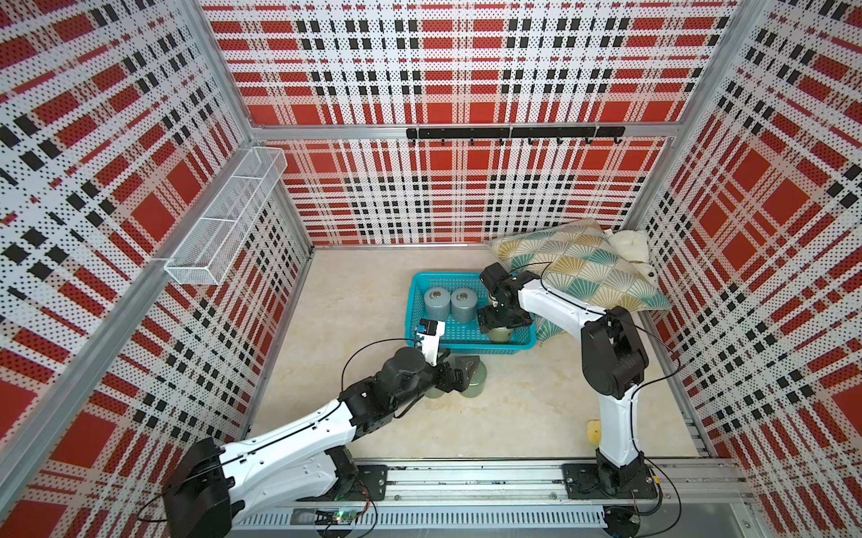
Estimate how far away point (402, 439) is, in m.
0.816
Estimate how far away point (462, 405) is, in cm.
87.2
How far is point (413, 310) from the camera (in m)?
0.957
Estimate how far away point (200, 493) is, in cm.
40.1
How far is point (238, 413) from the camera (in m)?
0.875
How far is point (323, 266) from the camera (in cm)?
118.9
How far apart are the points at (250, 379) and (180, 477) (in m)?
0.547
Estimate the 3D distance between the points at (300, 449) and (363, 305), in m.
0.634
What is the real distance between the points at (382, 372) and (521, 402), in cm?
45.7
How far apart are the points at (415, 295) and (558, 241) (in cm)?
47.3
